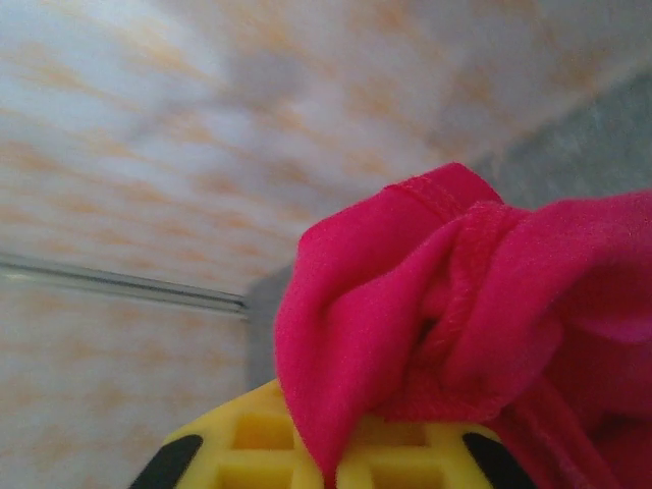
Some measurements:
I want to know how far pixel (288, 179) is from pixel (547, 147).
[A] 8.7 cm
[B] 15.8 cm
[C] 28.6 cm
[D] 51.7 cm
C
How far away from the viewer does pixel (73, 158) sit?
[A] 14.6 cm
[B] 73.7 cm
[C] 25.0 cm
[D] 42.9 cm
D
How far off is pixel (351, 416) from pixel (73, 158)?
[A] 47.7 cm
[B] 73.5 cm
A
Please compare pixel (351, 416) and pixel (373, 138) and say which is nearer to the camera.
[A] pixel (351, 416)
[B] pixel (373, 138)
A
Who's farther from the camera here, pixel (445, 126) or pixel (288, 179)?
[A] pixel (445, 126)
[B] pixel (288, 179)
B
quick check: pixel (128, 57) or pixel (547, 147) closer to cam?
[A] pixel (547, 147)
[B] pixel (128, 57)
B
